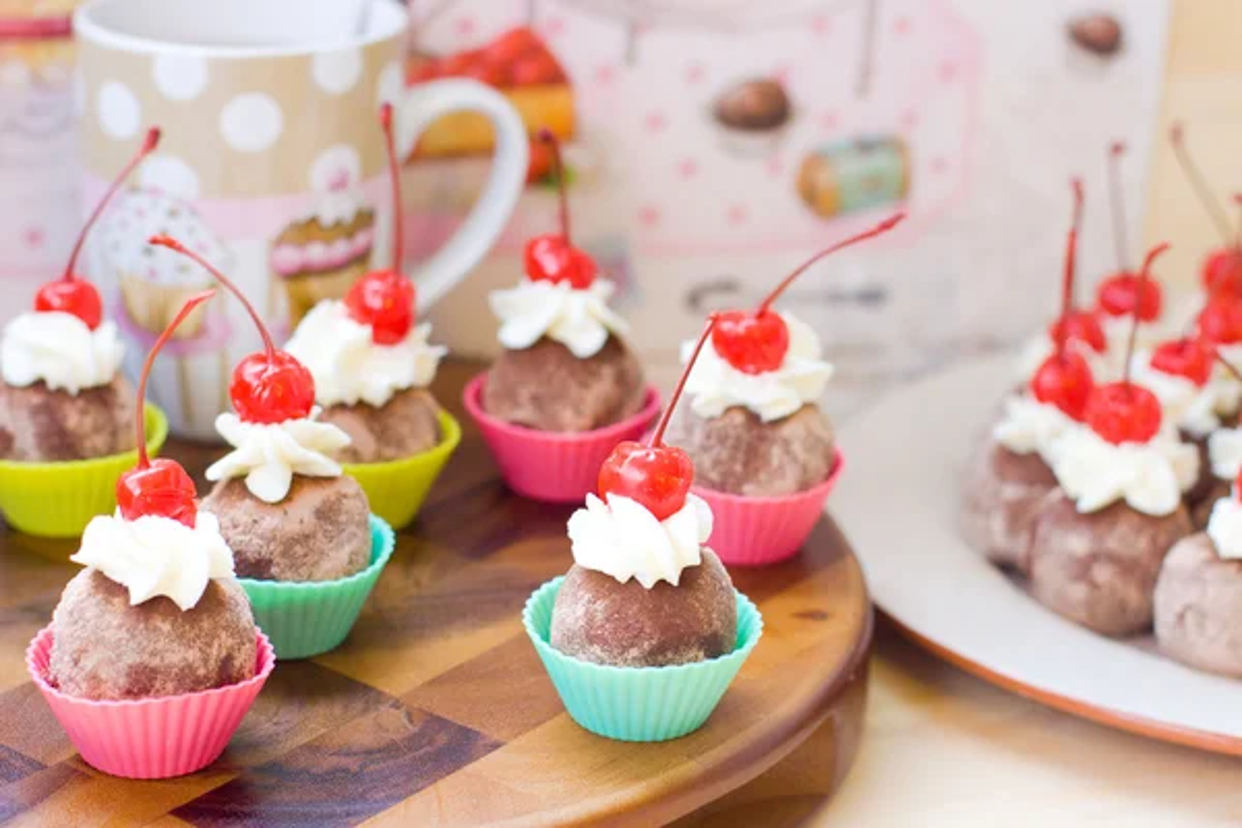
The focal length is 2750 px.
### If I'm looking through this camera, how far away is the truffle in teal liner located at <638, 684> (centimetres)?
Approximately 61.9 centimetres.

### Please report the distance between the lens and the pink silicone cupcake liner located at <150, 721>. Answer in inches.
23.7 inches or so.

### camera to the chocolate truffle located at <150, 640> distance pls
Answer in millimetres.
603 millimetres.

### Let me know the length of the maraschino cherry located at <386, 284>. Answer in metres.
It's about 0.064 metres long.

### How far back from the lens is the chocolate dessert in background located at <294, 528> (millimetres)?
Somewhere near 659 millimetres.

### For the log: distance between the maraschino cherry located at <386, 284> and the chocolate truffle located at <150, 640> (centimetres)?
15.8 centimetres or so.

